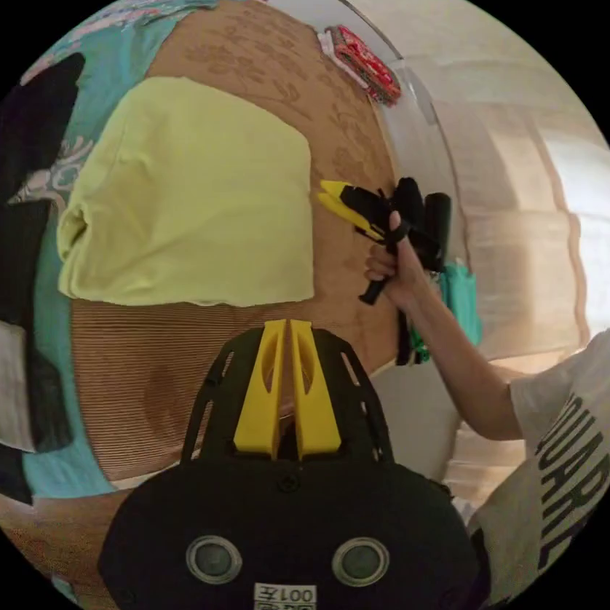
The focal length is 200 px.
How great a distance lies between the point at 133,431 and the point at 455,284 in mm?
785

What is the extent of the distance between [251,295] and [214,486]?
0.699 feet

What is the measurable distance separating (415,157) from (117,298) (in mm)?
1187

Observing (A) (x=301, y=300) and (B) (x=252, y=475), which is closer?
(B) (x=252, y=475)

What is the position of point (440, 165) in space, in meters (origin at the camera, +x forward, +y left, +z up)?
(0.706, -0.622, 0.647)

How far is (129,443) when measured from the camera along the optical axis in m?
0.12

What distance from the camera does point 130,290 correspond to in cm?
14.0

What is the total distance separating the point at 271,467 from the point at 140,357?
17.1cm

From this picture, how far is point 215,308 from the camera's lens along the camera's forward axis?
20.8 centimetres

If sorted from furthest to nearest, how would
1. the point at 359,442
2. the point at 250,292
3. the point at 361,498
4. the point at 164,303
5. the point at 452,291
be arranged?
the point at 452,291
the point at 250,292
the point at 164,303
the point at 359,442
the point at 361,498

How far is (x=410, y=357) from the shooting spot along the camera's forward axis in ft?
2.05

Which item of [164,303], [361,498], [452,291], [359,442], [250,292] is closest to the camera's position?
[361,498]

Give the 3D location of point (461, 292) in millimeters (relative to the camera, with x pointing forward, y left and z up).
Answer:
(561, -506, 50)

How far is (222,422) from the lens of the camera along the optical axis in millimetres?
61

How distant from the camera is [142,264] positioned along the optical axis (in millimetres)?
147

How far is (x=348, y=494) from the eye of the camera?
0.04m

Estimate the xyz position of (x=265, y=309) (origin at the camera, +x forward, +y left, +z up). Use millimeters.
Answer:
(257, 50, -5)

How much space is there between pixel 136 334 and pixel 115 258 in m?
0.07

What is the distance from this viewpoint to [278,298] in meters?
0.27

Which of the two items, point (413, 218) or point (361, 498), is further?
point (413, 218)

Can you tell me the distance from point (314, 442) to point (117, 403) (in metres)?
0.18

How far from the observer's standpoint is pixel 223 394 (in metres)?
0.07
